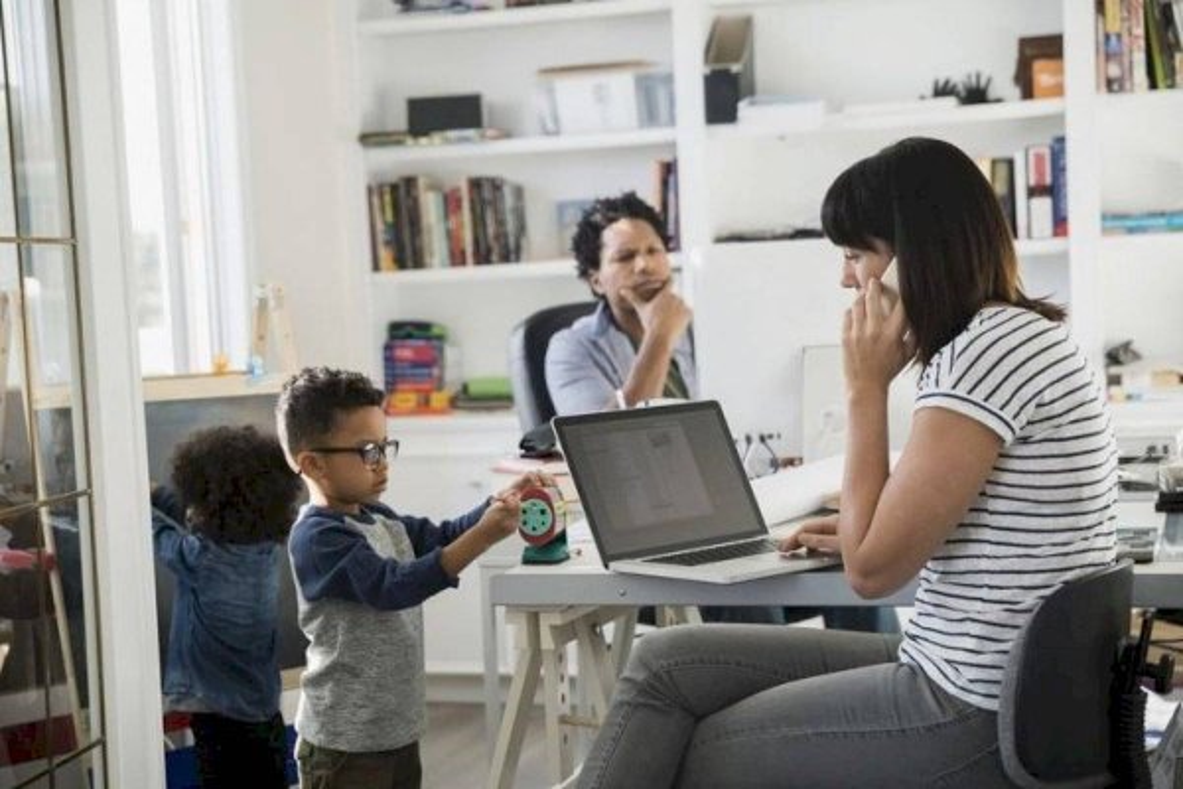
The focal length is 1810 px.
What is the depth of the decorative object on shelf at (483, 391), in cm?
532.8
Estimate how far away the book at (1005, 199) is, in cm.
488.7
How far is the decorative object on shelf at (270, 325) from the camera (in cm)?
431.6
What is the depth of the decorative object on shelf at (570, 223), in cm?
531.6
